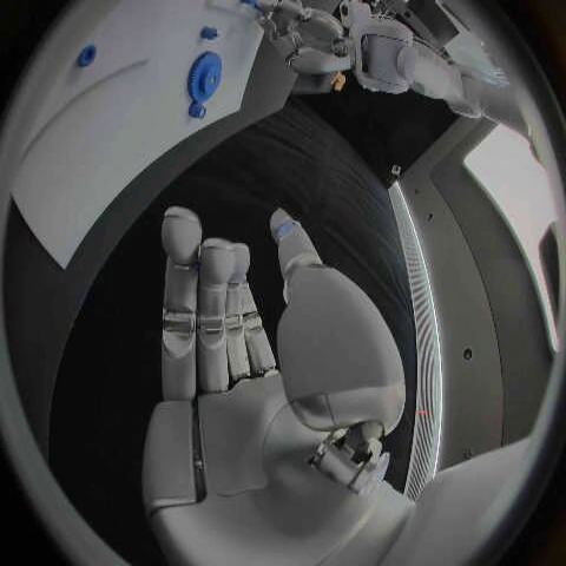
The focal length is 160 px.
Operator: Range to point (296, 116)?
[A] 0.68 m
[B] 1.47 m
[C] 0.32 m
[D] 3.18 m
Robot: B
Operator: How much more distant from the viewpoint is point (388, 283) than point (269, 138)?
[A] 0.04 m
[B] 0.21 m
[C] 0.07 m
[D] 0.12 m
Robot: B
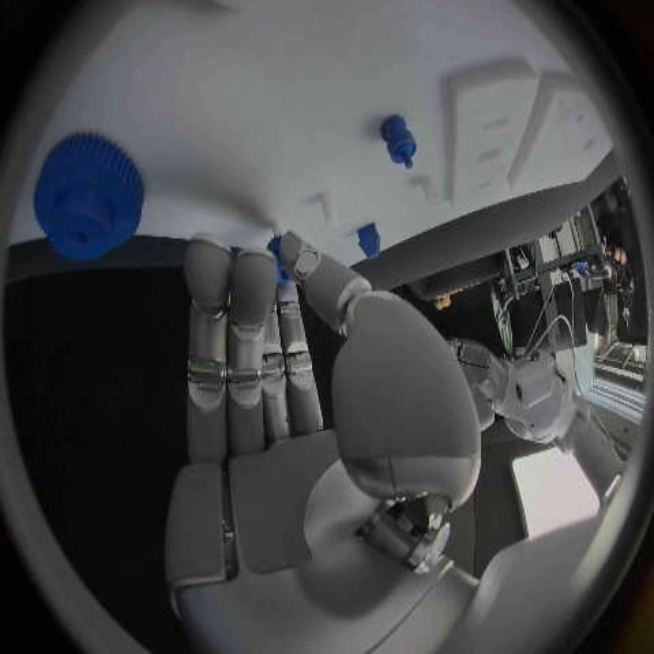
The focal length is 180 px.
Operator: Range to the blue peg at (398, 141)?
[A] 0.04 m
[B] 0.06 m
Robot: B
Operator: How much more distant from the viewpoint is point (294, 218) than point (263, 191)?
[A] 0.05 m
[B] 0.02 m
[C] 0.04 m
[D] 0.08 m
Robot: C
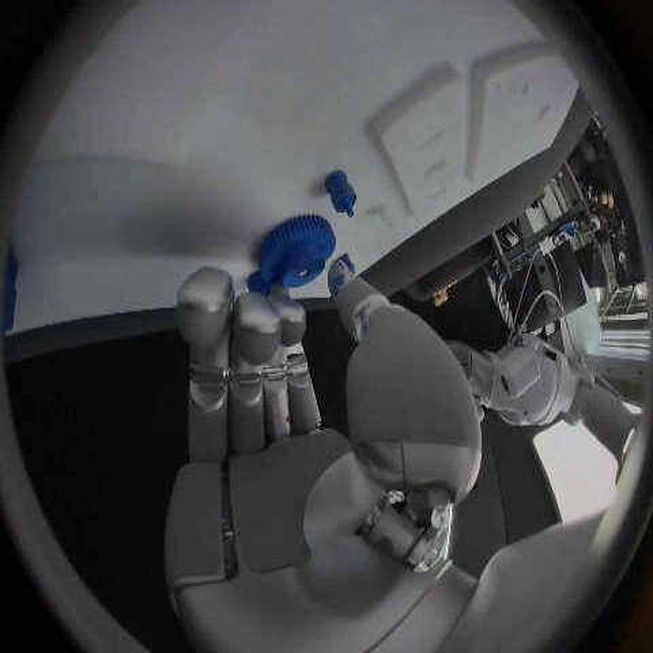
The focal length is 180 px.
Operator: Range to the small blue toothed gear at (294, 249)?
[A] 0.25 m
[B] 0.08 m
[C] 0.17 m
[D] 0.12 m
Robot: D
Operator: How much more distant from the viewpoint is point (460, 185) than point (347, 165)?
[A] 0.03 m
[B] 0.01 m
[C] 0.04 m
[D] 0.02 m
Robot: C
